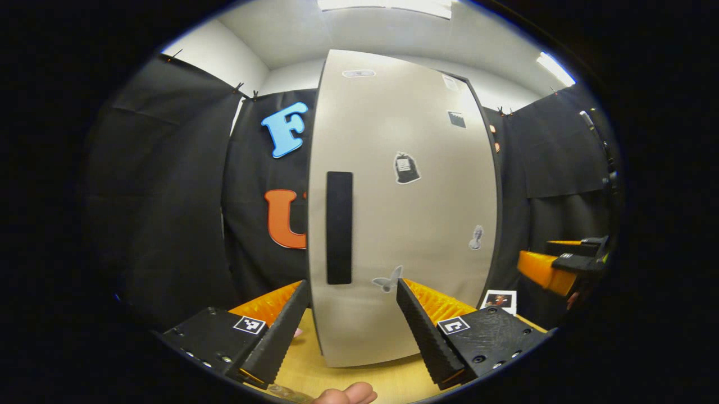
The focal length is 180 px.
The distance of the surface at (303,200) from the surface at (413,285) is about sixty-seven centimetres.
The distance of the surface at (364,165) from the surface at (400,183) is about six centimetres.
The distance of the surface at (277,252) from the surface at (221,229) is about thirty-one centimetres.
